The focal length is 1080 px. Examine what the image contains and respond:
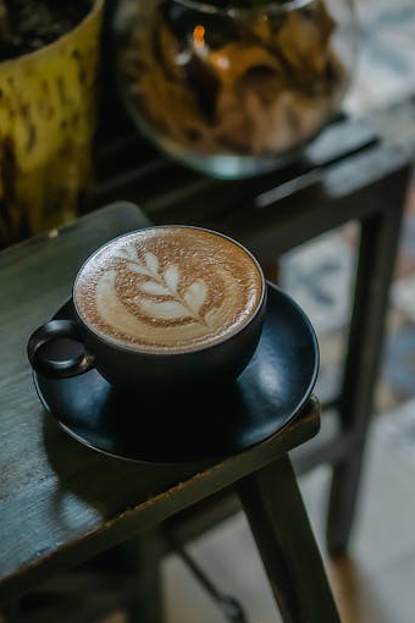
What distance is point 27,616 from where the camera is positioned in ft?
3.73

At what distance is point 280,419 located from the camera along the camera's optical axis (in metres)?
0.60

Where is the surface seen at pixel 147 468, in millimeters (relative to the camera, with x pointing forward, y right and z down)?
(593, -33, 86)

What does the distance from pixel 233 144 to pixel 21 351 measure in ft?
1.09

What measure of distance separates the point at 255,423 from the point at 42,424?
0.12 meters

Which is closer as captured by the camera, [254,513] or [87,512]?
[87,512]

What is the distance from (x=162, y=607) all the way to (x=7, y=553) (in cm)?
72

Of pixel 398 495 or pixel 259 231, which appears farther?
pixel 398 495

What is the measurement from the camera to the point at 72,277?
71 centimetres

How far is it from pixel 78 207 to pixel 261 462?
343 millimetres

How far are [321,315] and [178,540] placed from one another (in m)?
0.67

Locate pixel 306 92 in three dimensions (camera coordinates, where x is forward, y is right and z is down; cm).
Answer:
(91, 8, -18)

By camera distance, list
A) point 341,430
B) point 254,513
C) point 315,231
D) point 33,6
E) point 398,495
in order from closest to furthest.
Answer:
point 254,513
point 33,6
point 315,231
point 341,430
point 398,495

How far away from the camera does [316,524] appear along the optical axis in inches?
58.9

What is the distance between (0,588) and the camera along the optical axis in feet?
1.79

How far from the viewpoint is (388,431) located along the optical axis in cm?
160

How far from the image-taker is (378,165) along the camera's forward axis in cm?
102

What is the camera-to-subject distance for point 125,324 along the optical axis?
1.92 feet

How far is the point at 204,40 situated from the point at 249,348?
0.37 meters

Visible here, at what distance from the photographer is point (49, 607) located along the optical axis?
1.15 m

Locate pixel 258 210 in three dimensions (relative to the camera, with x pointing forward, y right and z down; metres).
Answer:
(0.98, 0.05, -0.09)

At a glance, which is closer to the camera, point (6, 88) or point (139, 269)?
point (139, 269)

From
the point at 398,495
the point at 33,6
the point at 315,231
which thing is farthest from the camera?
the point at 398,495
